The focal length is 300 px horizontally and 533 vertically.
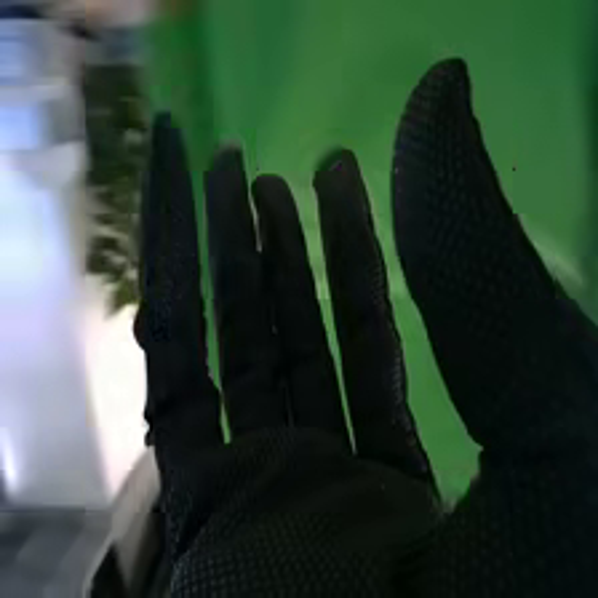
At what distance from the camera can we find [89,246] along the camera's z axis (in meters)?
2.594

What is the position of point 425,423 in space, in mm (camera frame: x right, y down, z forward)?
(508, 292, 1233)

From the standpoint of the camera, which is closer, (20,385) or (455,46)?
(455,46)

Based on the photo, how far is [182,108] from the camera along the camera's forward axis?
114.7 cm

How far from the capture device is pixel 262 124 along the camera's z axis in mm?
1118

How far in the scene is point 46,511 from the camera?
2.777 metres

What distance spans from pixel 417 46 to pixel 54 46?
276.3cm

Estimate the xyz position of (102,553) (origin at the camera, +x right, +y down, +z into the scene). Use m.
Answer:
(-1.747, 1.270, 2.621)

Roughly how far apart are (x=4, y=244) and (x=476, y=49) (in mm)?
3279

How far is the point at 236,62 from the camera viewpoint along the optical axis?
1102 mm

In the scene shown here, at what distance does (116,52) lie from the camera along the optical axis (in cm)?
246.3

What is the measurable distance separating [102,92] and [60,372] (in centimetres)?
138.4

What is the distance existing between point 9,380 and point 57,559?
965 mm

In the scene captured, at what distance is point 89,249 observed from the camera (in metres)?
2.593

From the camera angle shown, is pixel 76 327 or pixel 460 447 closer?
pixel 460 447

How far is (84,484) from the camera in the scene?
2709mm

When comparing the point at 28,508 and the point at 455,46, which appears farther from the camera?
the point at 28,508

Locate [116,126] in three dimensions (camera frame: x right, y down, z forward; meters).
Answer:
(-1.563, -0.806, 2.518)

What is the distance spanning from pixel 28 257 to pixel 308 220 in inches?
100.59

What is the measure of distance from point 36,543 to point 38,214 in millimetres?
1692

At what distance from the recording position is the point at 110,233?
104.29 inches
